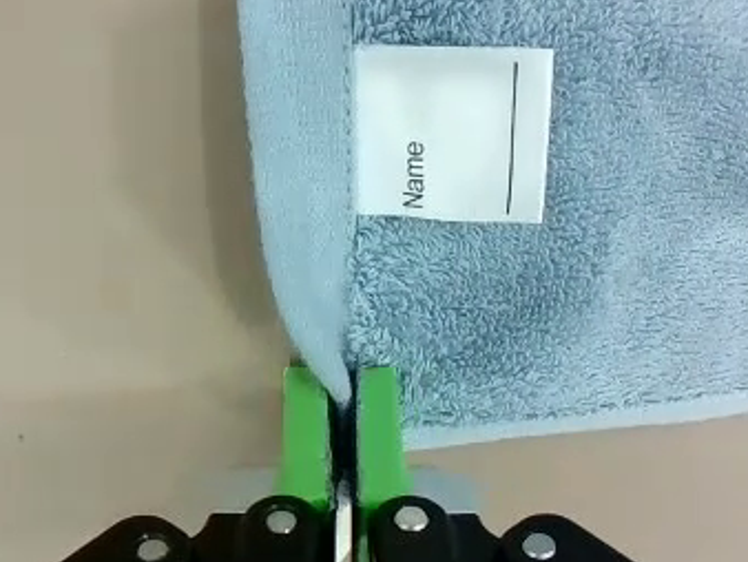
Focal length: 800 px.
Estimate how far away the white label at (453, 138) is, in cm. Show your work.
Real span ≈ 3.1 cm
Edge pixels: (453, 47), (453, 220)
Span in the image = 220 − 47 = 173 px
Depth = focal length × real span / span in the image = 800 × 3.1 / 173 = 14.3 cm
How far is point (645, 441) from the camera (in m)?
0.170
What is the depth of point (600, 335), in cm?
15.7
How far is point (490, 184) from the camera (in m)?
0.142
